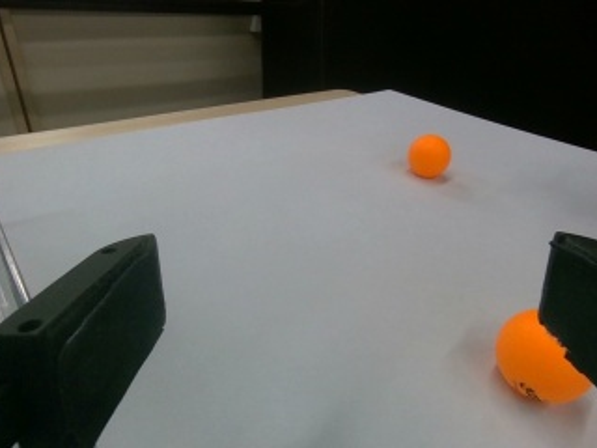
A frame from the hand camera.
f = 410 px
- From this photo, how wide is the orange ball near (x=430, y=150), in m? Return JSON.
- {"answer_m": 0.040}
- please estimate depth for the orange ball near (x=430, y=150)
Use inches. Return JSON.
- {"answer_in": 14.5}
